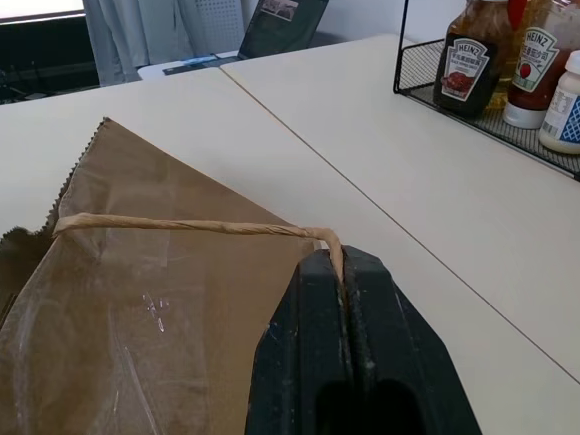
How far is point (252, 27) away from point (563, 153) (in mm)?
1001

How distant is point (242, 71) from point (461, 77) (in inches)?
14.15

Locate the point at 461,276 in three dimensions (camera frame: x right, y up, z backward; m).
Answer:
(0.130, -0.045, -0.297)

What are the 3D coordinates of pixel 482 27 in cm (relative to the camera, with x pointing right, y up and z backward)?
(22.0, 21.7, -45.0)

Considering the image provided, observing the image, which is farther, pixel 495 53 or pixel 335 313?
pixel 495 53

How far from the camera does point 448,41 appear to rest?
0.48m

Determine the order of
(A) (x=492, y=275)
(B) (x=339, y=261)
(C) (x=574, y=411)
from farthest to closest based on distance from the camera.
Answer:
(A) (x=492, y=275) > (C) (x=574, y=411) > (B) (x=339, y=261)

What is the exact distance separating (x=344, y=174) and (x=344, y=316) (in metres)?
0.36

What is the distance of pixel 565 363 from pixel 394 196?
0.19 metres

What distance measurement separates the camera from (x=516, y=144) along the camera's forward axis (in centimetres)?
44.7

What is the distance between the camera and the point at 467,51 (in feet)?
1.54

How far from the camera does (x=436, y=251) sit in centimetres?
32.0

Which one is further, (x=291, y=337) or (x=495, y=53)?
(x=495, y=53)

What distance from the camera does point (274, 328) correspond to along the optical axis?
0.07 meters

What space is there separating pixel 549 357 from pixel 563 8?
36.9cm

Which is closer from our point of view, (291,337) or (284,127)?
(291,337)

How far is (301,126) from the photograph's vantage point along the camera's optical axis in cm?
50.8

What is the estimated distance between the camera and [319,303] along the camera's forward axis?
6.9cm

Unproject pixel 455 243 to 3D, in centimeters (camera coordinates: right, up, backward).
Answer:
(13.8, -2.2, -32.7)

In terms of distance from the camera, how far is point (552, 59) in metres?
0.43

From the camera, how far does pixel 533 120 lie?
47.4 cm

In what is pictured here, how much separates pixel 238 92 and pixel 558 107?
1.365 feet

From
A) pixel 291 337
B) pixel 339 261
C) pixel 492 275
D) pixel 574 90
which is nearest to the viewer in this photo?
pixel 291 337
